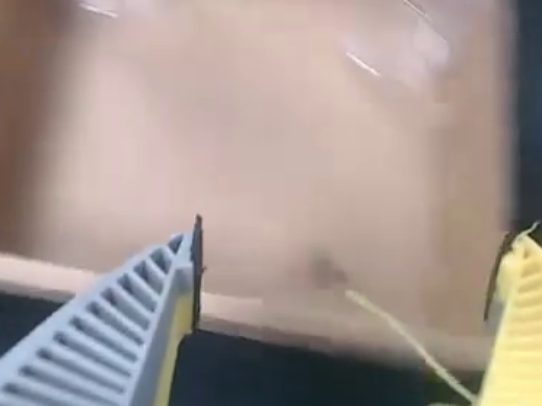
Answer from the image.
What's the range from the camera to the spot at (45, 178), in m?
0.231 m, roughly.
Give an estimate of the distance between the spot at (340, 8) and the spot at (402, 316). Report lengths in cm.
I get 12.2 cm.
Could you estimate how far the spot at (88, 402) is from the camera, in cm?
Estimated at 8.9 cm.
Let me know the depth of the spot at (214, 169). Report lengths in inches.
9.4 in from the camera.
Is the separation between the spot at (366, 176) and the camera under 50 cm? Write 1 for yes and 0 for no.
1
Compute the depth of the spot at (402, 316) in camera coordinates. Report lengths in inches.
About 9.0 in from the camera.
